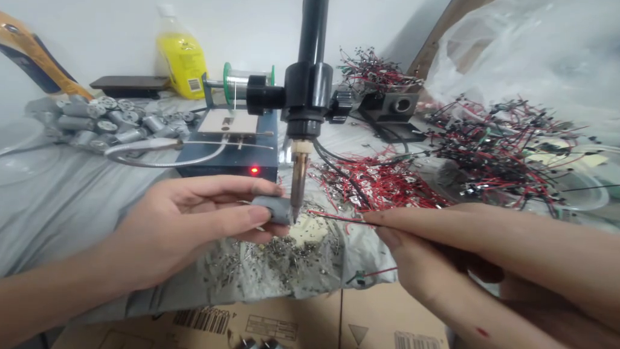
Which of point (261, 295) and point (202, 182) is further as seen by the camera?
point (261, 295)

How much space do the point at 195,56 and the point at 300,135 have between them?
1.399 feet

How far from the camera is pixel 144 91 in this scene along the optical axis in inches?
14.91

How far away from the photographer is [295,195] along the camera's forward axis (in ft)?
0.387

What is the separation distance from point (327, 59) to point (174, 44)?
34.2 cm

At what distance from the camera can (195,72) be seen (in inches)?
14.20

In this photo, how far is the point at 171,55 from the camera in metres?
0.317

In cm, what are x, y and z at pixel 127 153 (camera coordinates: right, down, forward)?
(-27.7, -4.1, 24.4)

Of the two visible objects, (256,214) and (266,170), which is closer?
(256,214)

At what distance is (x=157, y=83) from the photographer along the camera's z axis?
37.8 centimetres

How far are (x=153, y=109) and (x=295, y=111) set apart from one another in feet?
1.353

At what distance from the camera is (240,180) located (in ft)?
0.433

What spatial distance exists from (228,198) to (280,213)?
0.056 m

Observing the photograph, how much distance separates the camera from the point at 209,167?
0.632ft

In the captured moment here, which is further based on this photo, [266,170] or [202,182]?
[266,170]

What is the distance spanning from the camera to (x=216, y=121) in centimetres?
20.7

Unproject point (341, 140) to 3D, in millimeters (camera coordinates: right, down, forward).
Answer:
(57, -82, 369)

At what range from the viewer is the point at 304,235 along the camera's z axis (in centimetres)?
21.9

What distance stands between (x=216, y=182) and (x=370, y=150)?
290mm

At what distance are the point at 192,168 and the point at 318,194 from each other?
0.164 m

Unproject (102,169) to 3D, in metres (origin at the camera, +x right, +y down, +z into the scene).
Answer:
(-0.302, -0.010, 0.228)
